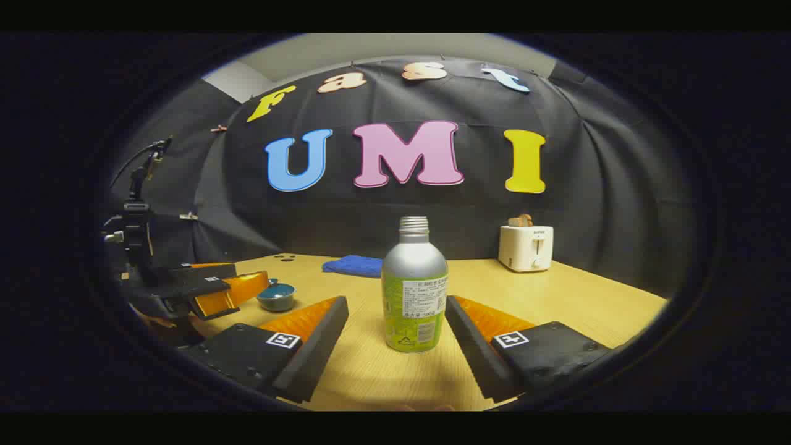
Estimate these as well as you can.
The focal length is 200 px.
Prompt: With the gripper opened to 30 millimeters, will the bottle fit between the fingers?
Response: No.

Prompt: checking depth order, the bottle or the blue towel nearer the camera?
Response: The bottle.

Prompt: I'd like to know the distance between the blue towel @ (361,266) and the bottle @ (413,263). [mm]
Response: 411 millimeters.

